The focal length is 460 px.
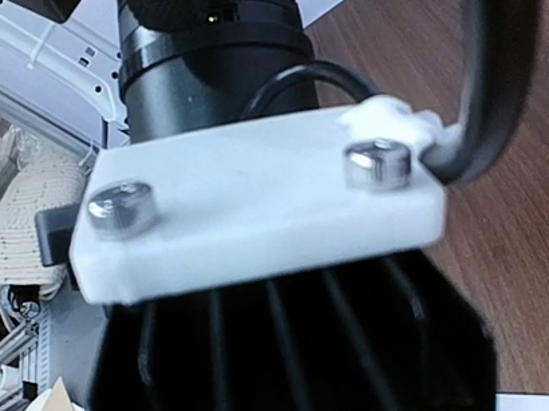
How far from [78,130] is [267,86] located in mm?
653

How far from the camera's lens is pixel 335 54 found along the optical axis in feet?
1.604

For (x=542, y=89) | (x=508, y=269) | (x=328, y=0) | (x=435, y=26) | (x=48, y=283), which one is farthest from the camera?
(x=48, y=283)

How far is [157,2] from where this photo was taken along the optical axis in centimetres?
11.4

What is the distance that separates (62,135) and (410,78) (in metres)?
0.536

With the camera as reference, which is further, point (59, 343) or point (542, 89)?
point (59, 343)

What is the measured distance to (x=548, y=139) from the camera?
0.300 meters

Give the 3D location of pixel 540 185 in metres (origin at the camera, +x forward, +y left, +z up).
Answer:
(0.292, -0.193, 0.016)

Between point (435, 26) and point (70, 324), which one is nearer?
point (435, 26)

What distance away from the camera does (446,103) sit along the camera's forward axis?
0.372 meters

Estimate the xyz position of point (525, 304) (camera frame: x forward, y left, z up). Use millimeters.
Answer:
(266, -167, -65)

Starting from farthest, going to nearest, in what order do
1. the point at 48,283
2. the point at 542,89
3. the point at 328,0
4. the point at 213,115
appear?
the point at 48,283, the point at 328,0, the point at 542,89, the point at 213,115

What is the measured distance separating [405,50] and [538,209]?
221mm

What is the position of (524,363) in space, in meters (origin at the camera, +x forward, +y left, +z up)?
(0.251, -0.161, -0.101)

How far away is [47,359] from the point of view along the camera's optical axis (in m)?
0.600

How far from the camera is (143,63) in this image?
126mm

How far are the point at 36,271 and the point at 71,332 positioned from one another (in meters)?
0.112

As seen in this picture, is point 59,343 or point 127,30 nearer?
point 127,30

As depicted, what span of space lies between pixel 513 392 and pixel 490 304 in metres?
0.063

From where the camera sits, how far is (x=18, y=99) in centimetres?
61.2

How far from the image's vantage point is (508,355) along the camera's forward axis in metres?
0.259

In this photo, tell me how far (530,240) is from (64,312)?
0.610 meters

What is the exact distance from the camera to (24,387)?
61.7 centimetres
